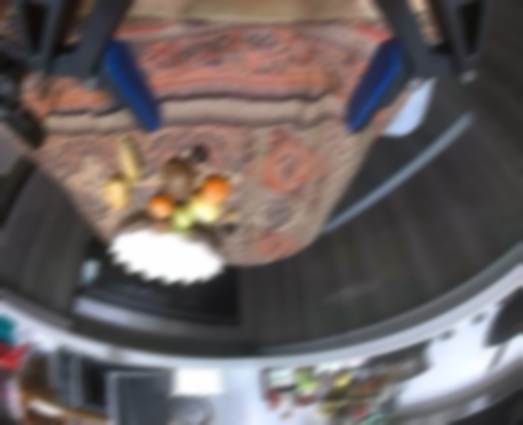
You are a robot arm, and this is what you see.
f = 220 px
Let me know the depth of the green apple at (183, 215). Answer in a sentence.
In camera coordinates, the green apple at (183, 215) has a depth of 42 centimeters.

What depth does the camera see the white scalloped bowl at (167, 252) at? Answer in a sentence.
The white scalloped bowl at (167, 252) has a depth from the camera of 58 centimeters.

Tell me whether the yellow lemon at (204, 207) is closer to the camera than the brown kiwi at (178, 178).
nope

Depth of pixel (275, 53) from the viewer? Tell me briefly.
The camera sees pixel (275, 53) at a depth of 22 centimeters.

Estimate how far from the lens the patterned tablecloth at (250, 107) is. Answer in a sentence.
The camera is separated from the patterned tablecloth at (250, 107) by 28 centimeters.

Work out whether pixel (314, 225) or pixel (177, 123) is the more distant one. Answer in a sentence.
Seen from the camera, of pixel (314, 225) and pixel (177, 123) the further one is pixel (314, 225).

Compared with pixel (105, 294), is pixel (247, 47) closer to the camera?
yep

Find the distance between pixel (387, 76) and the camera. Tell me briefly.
Pixel (387, 76) has a depth from the camera of 6 centimeters.

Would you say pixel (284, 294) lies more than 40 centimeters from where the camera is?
yep

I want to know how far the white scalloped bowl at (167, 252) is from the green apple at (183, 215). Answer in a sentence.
The green apple at (183, 215) lies at a distance from the white scalloped bowl at (167, 252) of about 22 centimeters.

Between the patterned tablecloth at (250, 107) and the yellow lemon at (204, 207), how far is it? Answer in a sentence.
The patterned tablecloth at (250, 107) lies at a distance from the yellow lemon at (204, 207) of about 19 centimeters.

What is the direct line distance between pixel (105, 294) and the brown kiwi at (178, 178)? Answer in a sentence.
The estimated distance from the brown kiwi at (178, 178) to pixel (105, 294) is 51 centimeters.

